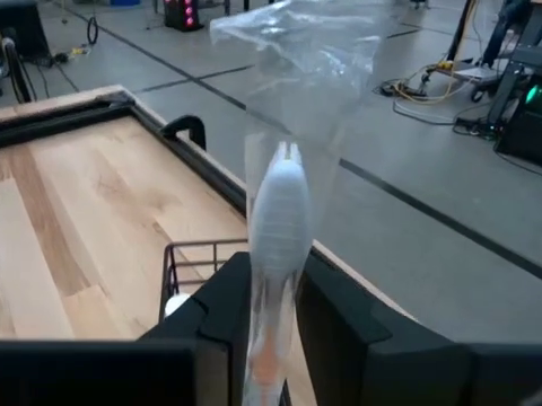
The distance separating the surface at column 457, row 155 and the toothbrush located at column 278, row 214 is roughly 2.62 m.
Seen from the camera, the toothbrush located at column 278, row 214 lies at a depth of 0.08 m.
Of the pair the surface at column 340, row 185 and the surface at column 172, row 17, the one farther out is the surface at column 172, row 17.
